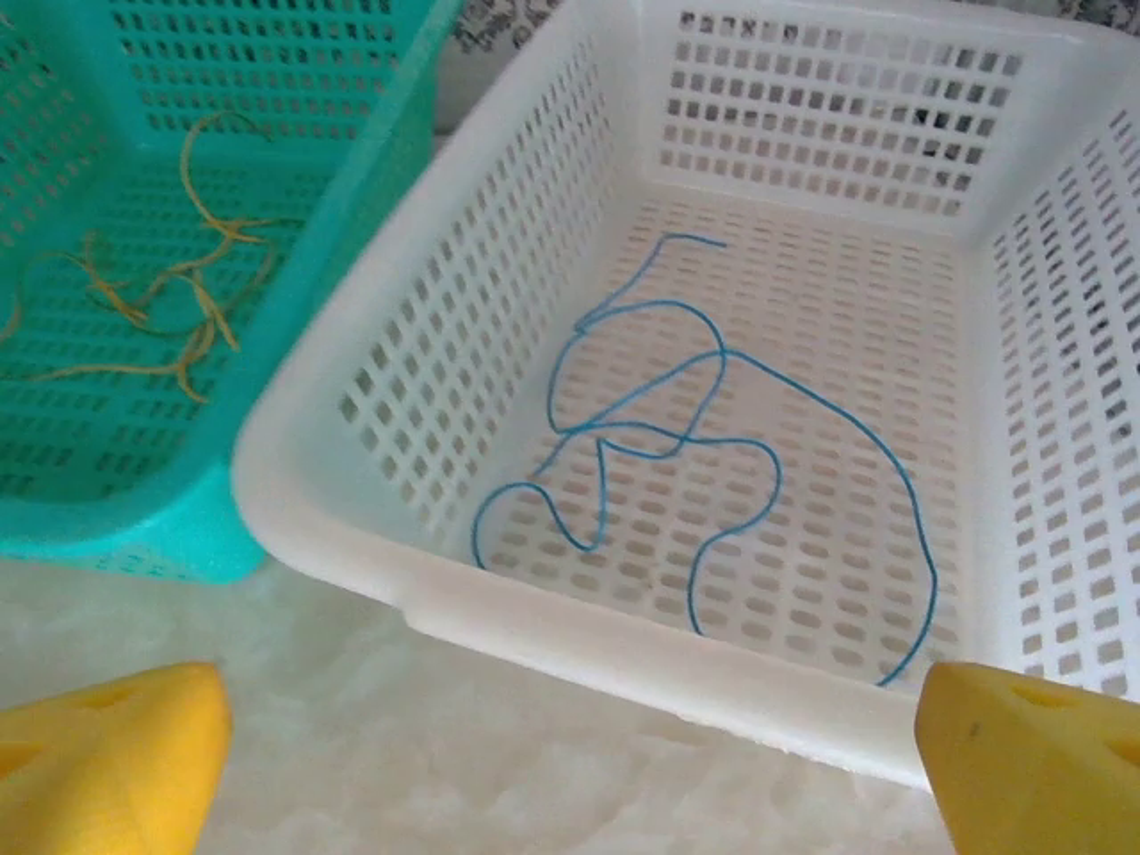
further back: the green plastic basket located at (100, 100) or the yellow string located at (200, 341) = The green plastic basket.
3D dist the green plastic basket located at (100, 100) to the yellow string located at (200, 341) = 0.20 m.
